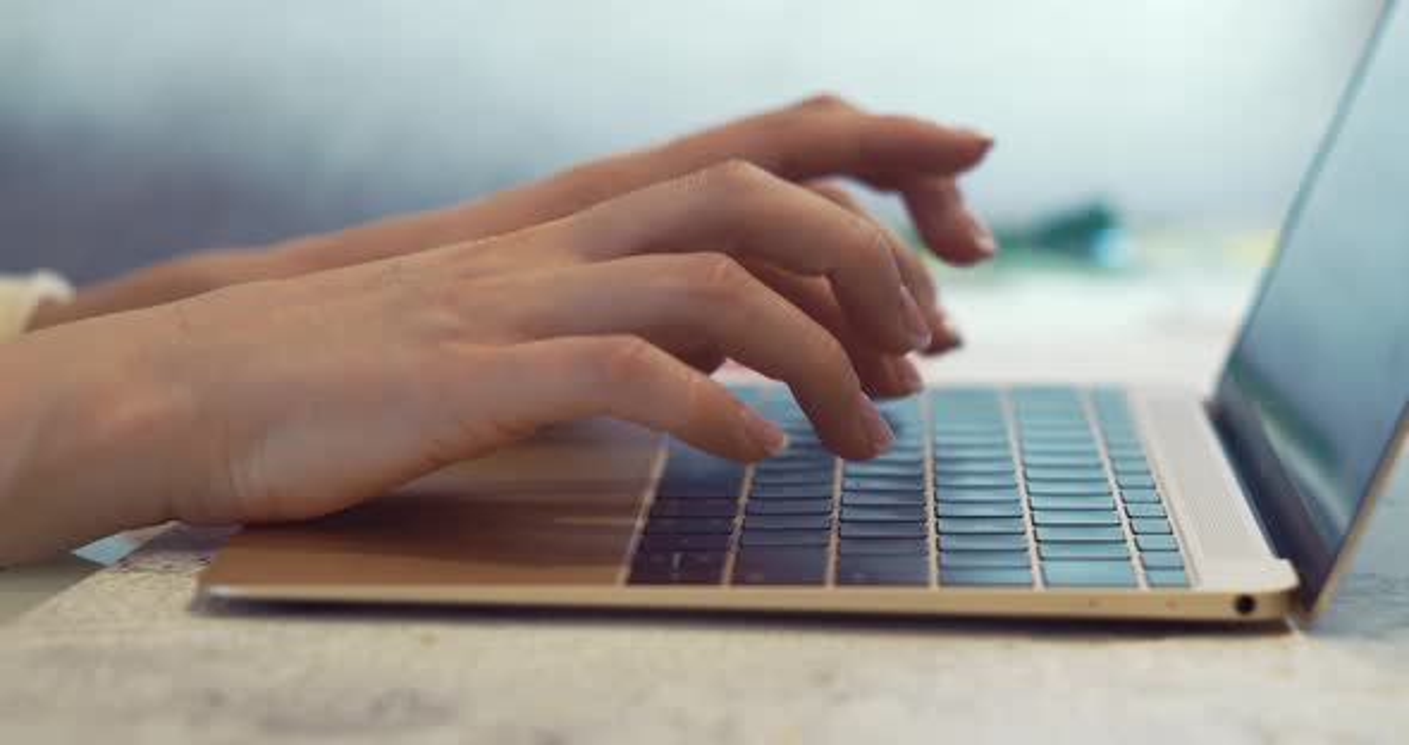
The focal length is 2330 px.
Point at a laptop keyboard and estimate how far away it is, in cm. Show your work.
Position in the image: (923, 502)
Edge pixels: (645, 521), (1157, 483)
Size in the image = √((1157 - 645)² + (521 - 483)²) = 513 px
Physical size ≈ 10.1 cm
Depth = focal length × physical size / size in the image = 2330 × 10.1 / 513 = 45.9 cm
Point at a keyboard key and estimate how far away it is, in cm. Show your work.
Position in the image: (882, 569)
Edge pixels: (837, 569), (927, 569)
Size in the image = 927 - 837 = 90 px
Physical size ≈ 1.6 cm
Depth = focal length × physical size / size in the image = 2330 × 1.6 / 90 = 41.4 cm
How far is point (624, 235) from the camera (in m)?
0.463
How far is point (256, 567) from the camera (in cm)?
42.9
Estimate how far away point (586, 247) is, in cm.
46.4
